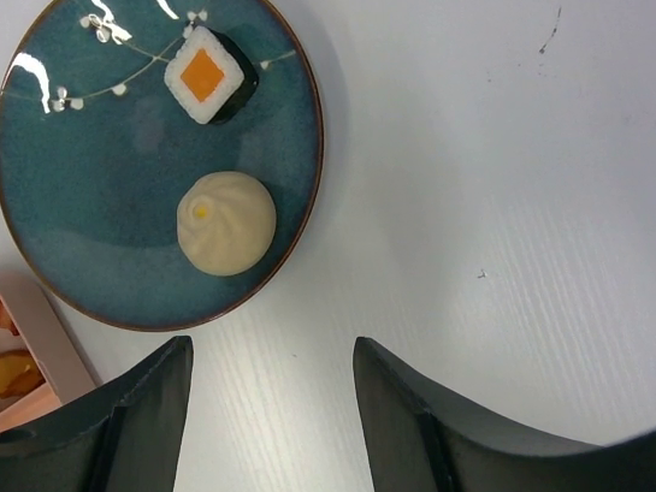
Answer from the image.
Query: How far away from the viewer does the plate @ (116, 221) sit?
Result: 30.7 cm
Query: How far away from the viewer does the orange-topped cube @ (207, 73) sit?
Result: 25.6 cm
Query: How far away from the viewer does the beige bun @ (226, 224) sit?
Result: 24.6 cm
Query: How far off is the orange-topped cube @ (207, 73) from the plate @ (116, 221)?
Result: 11.2 cm
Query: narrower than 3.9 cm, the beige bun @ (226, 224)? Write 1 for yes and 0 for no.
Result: 0
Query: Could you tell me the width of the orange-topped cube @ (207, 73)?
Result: 2.0 cm
